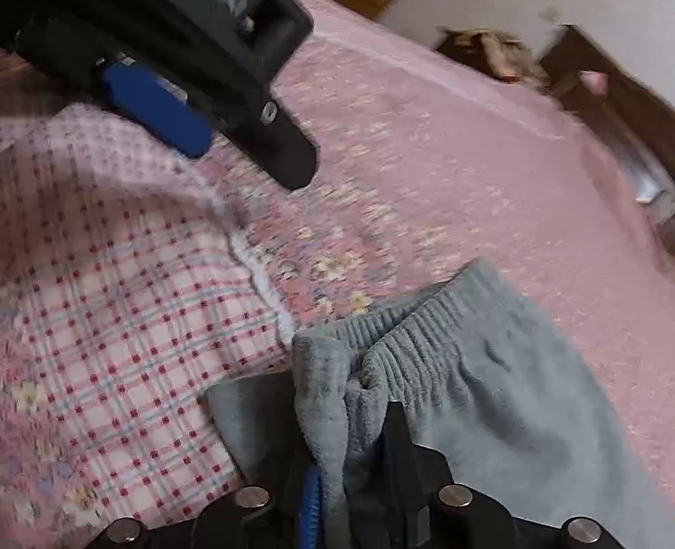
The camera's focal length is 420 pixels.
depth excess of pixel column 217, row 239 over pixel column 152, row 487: 2.6 inches
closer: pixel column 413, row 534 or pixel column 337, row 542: pixel column 413, row 534
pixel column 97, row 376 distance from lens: 3.9 inches
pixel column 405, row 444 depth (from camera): 3.5 inches
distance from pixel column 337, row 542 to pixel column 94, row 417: 2.8 inches
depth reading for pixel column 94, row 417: 3.7 inches
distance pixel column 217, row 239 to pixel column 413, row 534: 5.0 inches
